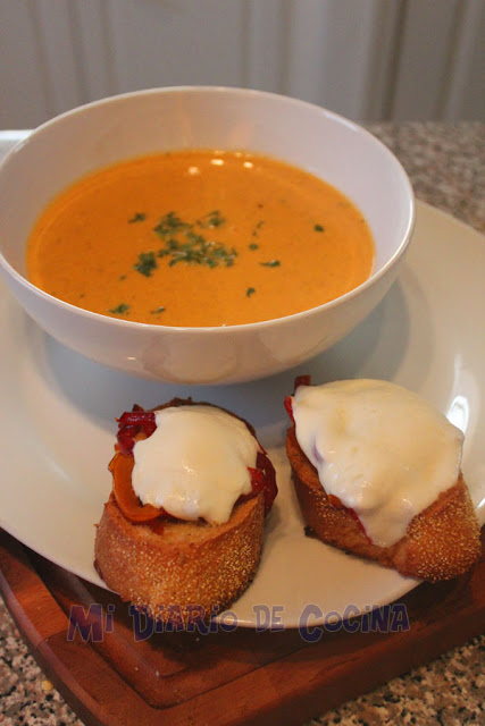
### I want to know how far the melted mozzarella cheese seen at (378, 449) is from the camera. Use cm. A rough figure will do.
Estimated at 38 centimeters.

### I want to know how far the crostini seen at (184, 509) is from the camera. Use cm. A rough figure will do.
Estimated at 37 centimeters.

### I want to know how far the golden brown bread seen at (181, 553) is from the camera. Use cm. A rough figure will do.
Estimated at 37 centimeters.

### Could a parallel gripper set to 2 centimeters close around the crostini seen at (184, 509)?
no

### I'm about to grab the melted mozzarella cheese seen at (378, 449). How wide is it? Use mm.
I'd say 60 millimeters.

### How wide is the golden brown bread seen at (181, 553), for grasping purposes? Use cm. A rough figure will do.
Around 5 centimeters, I'd say.

